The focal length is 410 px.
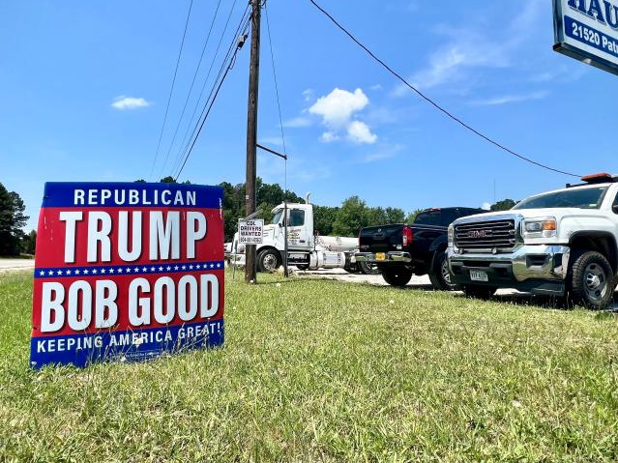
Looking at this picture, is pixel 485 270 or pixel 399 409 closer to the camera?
pixel 399 409

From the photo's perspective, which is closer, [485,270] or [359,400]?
[359,400]

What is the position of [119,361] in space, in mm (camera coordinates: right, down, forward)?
(-1527, 1038, 3320)

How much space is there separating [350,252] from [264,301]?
1406 centimetres

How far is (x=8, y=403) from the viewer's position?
238cm

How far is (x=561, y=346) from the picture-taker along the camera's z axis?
3.69 metres

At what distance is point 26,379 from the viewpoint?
284 cm

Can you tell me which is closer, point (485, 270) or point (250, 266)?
point (485, 270)

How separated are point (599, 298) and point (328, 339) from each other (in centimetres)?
499

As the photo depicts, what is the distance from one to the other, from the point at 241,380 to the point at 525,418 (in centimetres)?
170

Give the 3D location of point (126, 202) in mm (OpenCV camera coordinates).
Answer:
(-1612, -257, 3574)

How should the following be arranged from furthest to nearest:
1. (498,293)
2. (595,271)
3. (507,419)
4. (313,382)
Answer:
(498,293)
(595,271)
(313,382)
(507,419)

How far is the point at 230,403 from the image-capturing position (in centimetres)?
239

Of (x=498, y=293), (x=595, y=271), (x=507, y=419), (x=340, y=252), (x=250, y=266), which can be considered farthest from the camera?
(x=340, y=252)

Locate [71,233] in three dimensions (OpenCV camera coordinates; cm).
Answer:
(-197, 1, 337)

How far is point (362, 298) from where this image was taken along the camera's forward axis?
25.0ft

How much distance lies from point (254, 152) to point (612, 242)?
29.6 feet

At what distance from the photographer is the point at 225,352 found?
3.57m

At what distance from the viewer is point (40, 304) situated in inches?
128

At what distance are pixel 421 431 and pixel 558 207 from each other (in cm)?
667

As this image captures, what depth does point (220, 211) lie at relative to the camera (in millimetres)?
4057

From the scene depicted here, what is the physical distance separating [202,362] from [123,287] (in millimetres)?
971

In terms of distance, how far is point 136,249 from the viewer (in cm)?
357
